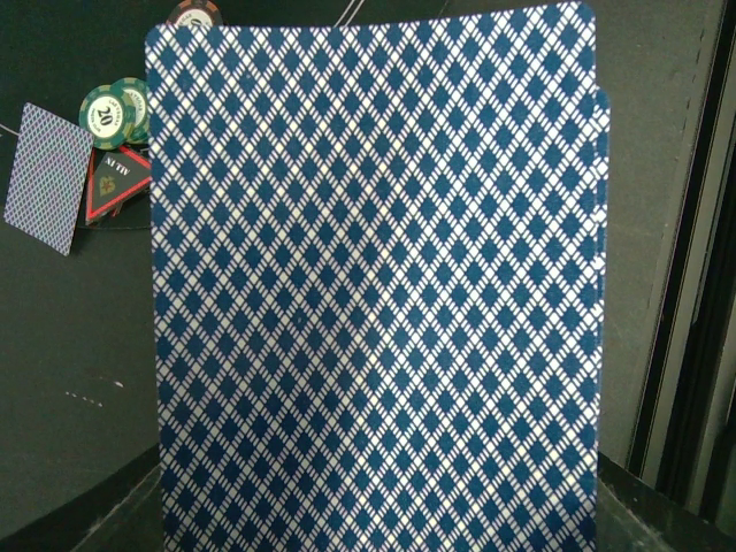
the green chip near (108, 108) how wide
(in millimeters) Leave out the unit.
35
